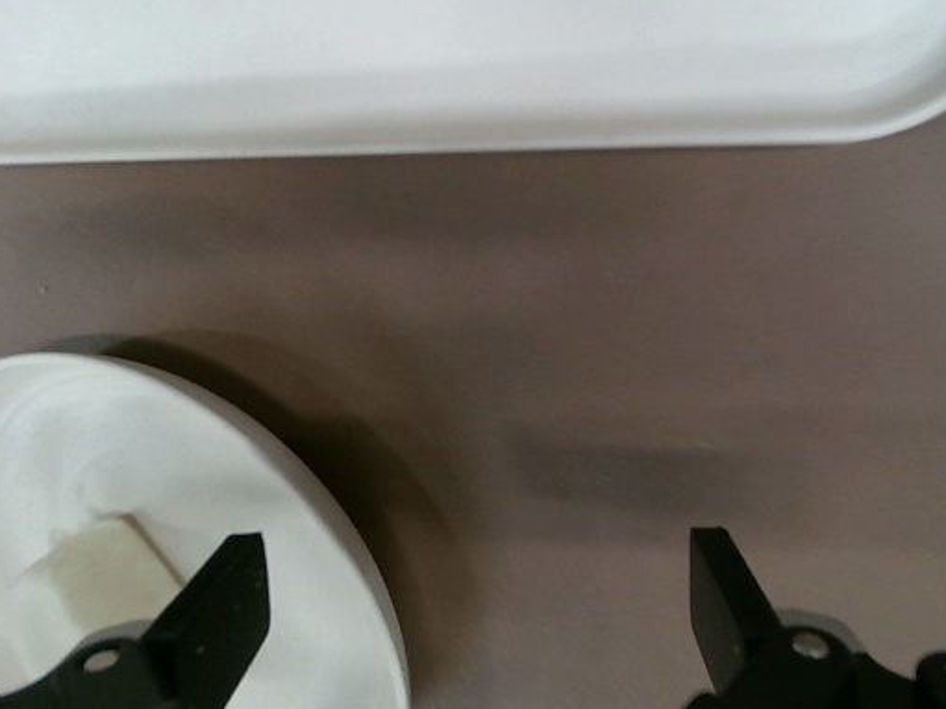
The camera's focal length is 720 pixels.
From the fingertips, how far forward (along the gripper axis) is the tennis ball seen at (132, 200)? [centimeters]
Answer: can't see any tennis ball
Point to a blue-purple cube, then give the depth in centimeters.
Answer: no blue-purple cube visible
